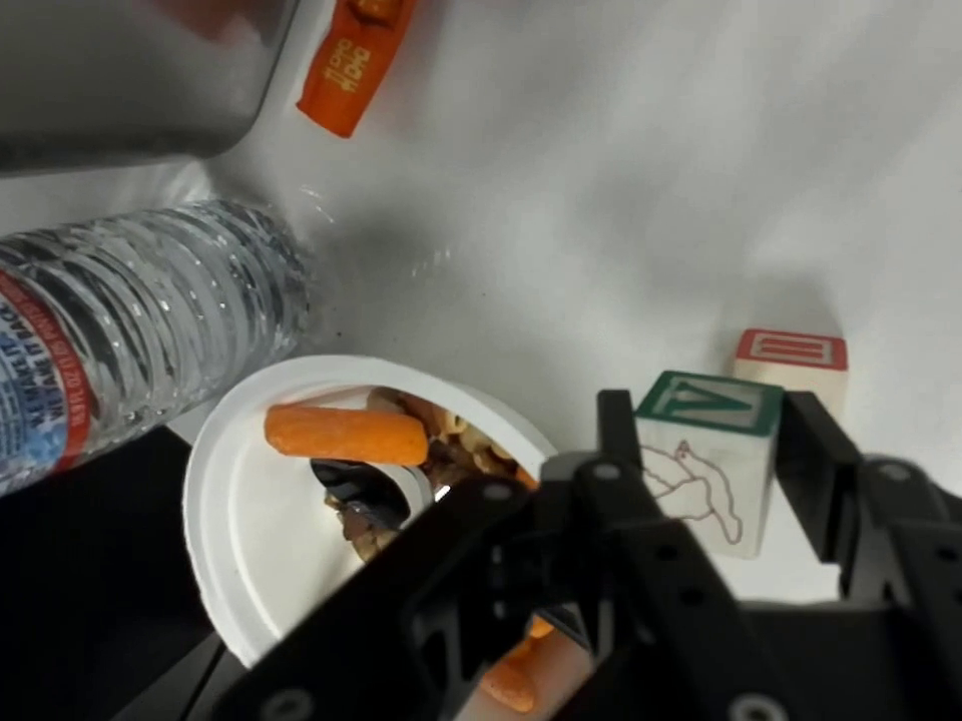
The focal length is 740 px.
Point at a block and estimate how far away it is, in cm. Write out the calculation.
Position in the image: (799, 362)
Edge pixels: (734, 364), (847, 380)
Apparent size = sqrt((847 - 734)**2 + (380 - 364)**2) = 114 px
Physical size ~ 2.9 cm
Depth = focal length * physical size / apparent size = 740 * 2.9 / 114 = 18.8 cm
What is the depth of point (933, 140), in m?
0.192
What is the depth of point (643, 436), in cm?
16.3
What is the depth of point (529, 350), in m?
0.248
